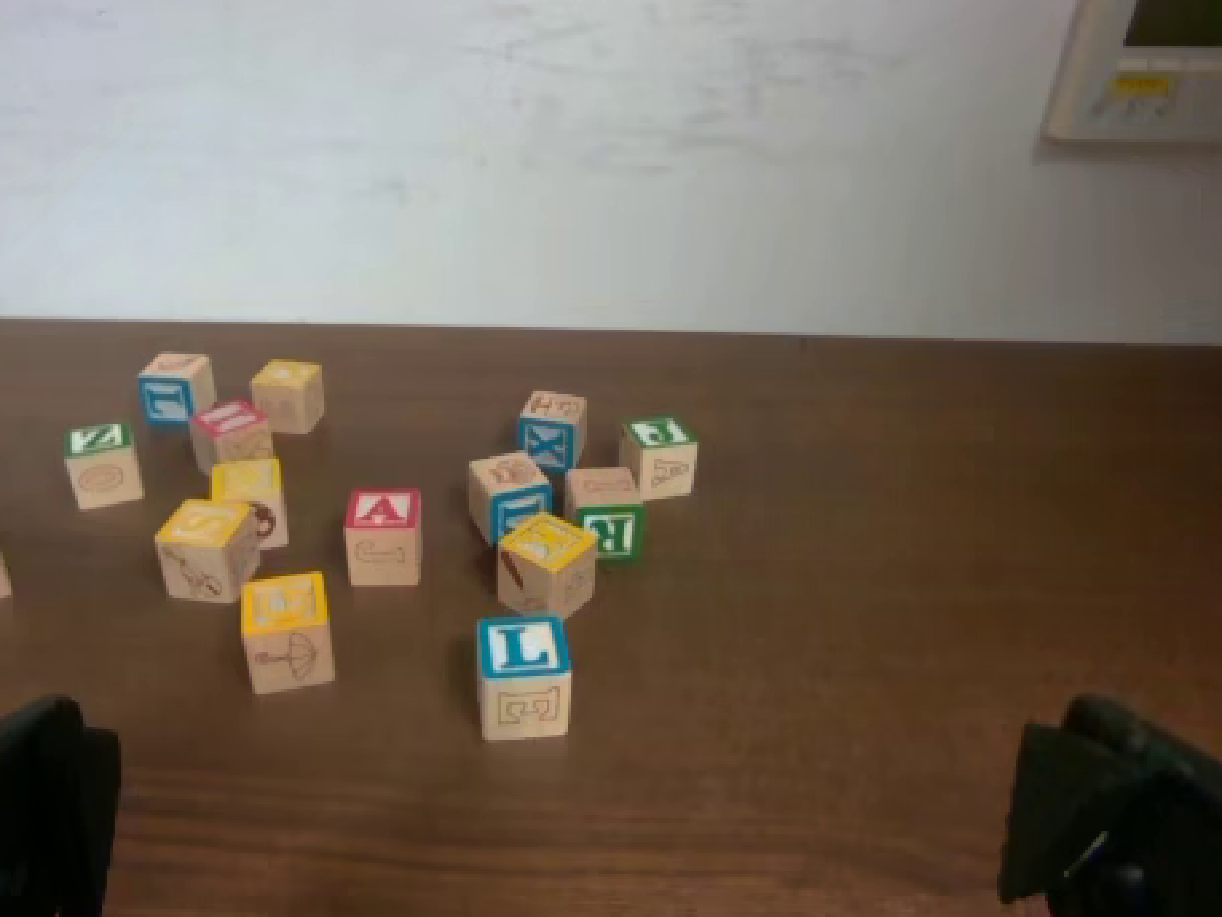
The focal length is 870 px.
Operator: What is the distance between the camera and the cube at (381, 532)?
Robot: 36.8 centimeters.
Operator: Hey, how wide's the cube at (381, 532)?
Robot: 3.3 centimeters.
